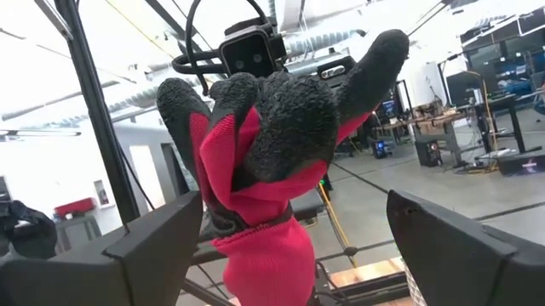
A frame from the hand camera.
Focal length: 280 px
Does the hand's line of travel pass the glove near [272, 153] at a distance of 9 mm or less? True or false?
False

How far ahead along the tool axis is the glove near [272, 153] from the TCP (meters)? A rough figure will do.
0.01

